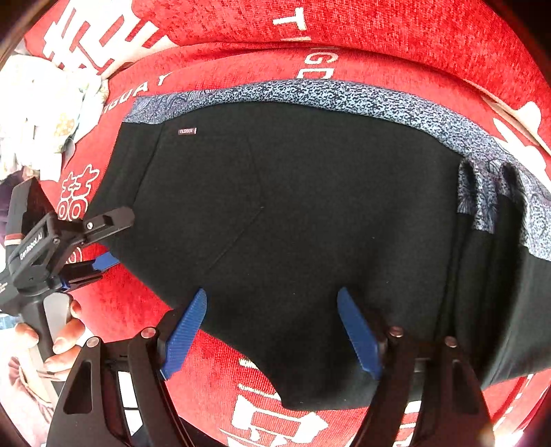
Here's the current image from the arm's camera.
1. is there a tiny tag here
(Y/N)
Y.
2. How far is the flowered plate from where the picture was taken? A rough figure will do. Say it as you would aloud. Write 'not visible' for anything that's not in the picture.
not visible
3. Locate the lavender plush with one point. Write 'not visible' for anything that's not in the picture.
not visible
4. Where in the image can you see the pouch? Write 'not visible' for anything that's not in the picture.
not visible
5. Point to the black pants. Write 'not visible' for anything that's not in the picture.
[309, 223]
